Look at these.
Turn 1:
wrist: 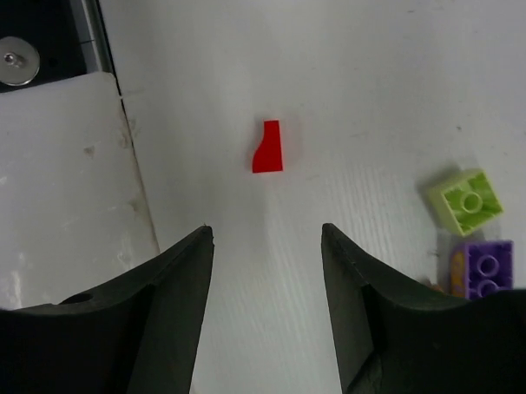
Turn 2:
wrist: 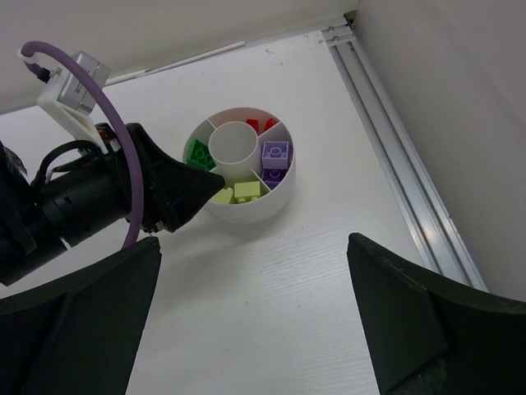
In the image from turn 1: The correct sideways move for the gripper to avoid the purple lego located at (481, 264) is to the left.
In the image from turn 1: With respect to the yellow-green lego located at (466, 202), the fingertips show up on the left side of the frame.
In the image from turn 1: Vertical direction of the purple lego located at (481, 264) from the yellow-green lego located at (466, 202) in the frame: down
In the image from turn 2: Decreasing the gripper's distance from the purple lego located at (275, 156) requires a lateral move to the right.
